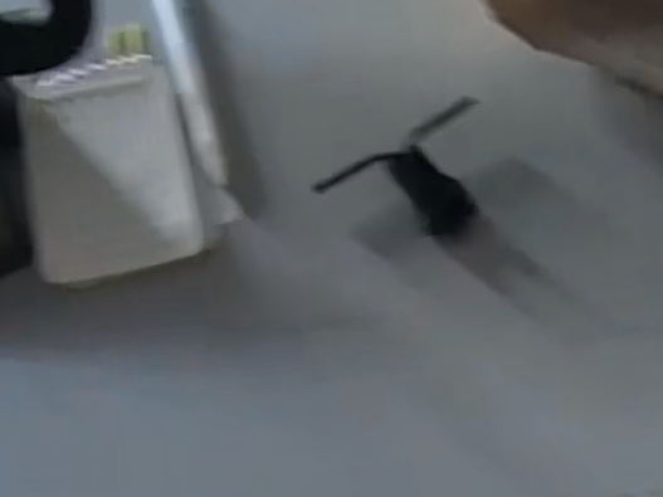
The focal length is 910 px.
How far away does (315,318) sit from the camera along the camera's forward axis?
0.377 meters

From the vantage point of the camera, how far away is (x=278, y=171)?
40.7cm

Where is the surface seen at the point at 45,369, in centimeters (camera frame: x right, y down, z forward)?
(-11.6, 4.9, 36.3)

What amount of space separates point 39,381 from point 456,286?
176mm

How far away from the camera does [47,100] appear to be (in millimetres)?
412

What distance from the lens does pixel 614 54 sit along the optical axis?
1.428 ft

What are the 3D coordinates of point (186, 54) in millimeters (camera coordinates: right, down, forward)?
(-70, -93, 433)

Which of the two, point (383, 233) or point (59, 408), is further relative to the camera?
point (383, 233)

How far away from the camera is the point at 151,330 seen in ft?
1.217

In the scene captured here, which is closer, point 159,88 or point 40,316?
point 40,316

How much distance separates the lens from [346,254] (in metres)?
0.389

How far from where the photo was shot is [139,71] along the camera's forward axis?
0.427 metres

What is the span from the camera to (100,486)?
1.131 ft

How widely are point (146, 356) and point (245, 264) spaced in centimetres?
5.6

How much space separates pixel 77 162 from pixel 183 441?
0.134 meters

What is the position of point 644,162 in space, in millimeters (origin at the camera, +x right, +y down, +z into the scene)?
(141, -39, 423)

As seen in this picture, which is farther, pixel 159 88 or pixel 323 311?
pixel 159 88

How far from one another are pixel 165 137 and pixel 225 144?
28mm

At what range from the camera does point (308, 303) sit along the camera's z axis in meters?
0.379

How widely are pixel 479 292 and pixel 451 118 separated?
0.264 ft

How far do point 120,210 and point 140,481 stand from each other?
4.53 inches
